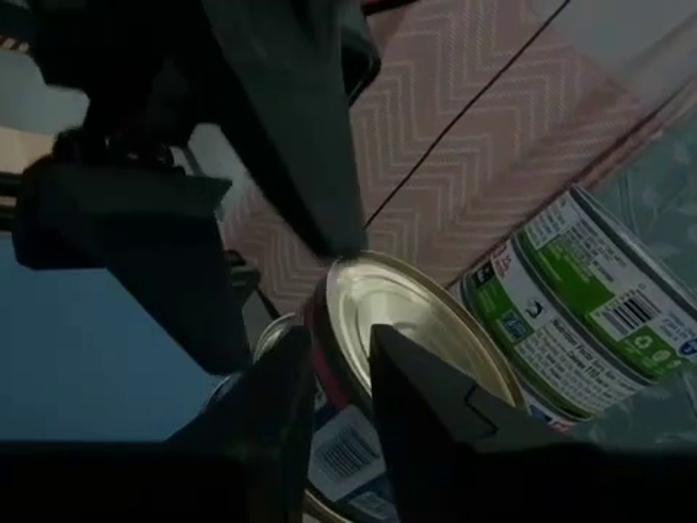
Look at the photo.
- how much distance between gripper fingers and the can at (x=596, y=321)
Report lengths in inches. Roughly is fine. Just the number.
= 5
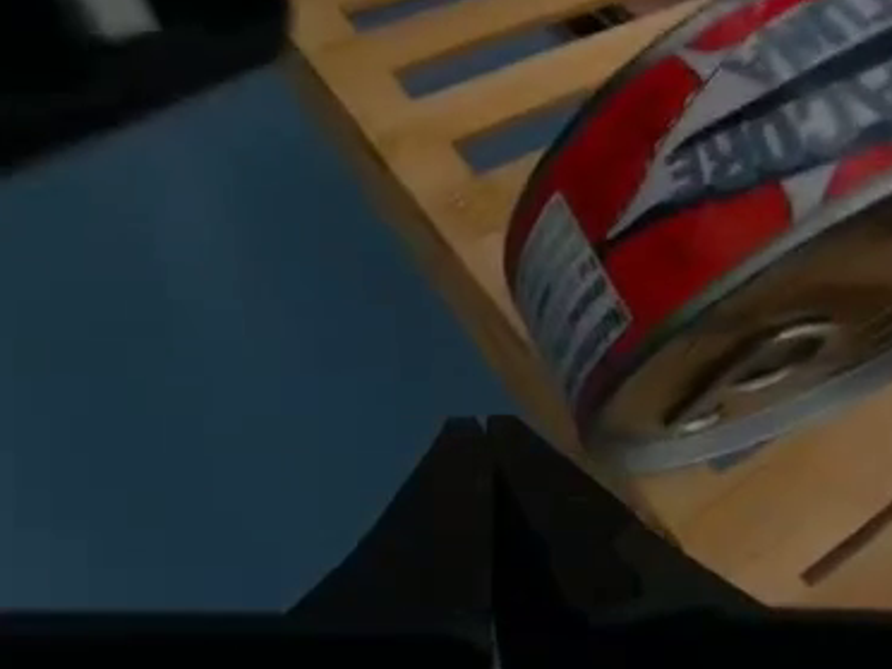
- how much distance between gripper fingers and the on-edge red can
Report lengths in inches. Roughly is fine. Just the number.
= 2
